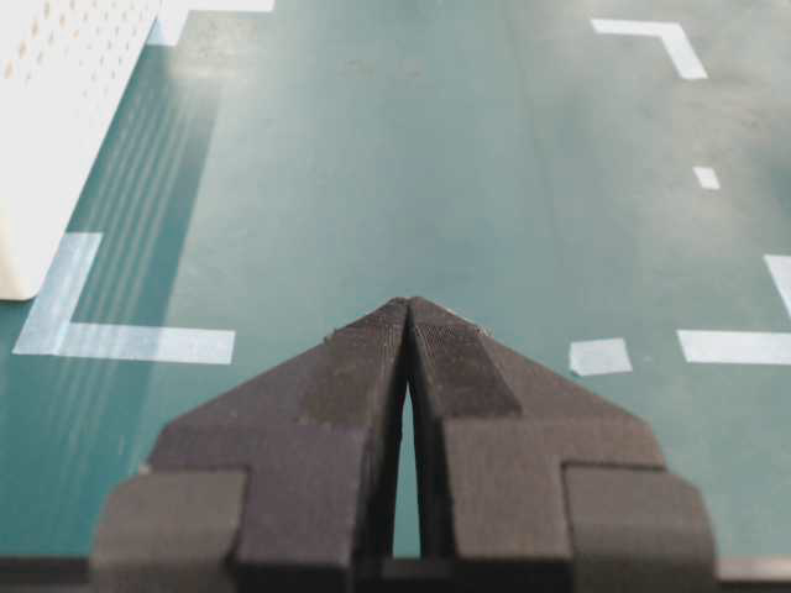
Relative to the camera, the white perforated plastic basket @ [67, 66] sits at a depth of 341 mm.
